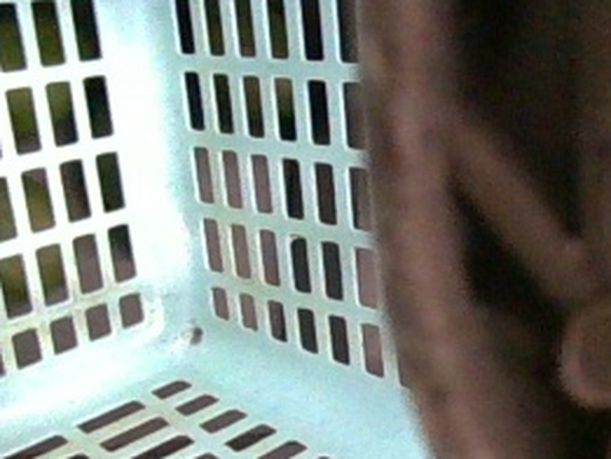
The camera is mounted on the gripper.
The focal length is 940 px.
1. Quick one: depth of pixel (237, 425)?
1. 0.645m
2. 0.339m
2
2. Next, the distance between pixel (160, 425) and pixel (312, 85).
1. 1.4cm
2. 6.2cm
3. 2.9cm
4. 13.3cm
4
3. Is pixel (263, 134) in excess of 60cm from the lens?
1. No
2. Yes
1
